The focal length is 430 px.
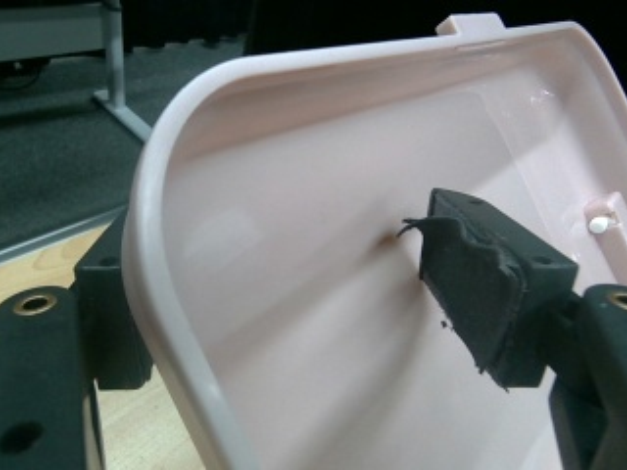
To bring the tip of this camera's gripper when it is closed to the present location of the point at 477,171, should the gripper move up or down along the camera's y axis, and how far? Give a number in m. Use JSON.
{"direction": "up", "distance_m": 0.022}

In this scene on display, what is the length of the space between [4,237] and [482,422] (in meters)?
1.32

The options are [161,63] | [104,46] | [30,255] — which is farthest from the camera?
[161,63]

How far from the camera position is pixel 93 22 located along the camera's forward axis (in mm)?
1409

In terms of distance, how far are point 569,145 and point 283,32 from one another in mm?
1213

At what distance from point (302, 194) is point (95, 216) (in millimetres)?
1299

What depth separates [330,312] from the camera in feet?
0.39

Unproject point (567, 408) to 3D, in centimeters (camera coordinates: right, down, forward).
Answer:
(4.4, 3.0, 7.8)

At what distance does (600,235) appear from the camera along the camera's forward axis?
0.22 meters

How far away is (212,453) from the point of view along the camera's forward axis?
65 mm

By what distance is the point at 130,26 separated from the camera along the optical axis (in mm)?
2003

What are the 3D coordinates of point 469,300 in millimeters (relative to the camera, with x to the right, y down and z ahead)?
(35, 15, 100)

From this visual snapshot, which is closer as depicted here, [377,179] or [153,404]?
[377,179]

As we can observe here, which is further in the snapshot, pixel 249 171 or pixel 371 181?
pixel 371 181

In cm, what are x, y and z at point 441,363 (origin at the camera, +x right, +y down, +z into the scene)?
(4.2, 4.3, 14.6)

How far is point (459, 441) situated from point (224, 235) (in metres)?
0.11

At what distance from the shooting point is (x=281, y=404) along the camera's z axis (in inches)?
3.92

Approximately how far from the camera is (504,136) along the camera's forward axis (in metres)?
0.20

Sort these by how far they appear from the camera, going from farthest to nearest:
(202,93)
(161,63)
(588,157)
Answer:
1. (161,63)
2. (588,157)
3. (202,93)

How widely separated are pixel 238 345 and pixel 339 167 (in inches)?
2.51

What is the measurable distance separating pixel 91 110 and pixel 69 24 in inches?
14.08

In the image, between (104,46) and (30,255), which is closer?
(30,255)

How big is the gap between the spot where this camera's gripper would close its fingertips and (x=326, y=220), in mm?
19

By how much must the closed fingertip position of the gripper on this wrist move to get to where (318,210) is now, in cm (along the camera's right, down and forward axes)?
(0.6, -0.2, 1.5)

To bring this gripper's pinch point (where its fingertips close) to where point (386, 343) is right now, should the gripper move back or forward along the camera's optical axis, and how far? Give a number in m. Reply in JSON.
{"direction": "forward", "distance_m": 0.024}

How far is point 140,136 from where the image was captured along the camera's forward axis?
152.7 centimetres

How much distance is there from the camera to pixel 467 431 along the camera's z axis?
14.7 cm
